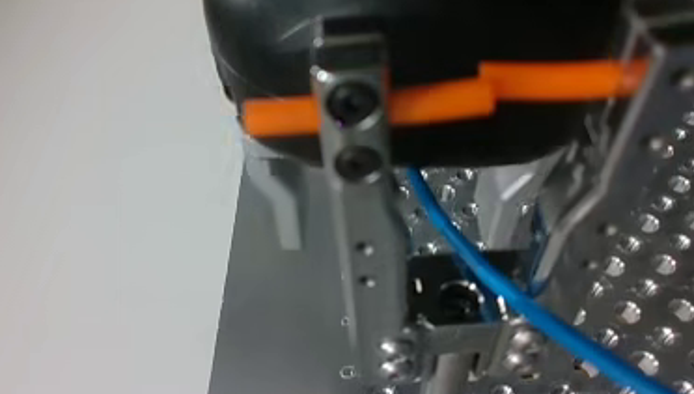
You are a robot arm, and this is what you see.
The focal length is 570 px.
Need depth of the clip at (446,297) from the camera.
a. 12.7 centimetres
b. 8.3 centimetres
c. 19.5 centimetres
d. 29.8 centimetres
b

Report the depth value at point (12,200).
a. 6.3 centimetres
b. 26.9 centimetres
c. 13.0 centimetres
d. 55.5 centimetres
b

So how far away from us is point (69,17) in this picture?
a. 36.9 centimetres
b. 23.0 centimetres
a

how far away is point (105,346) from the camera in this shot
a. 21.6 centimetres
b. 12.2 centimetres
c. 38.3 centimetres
a

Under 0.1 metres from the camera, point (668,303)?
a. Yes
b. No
b

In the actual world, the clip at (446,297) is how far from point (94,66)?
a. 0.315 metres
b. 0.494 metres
a

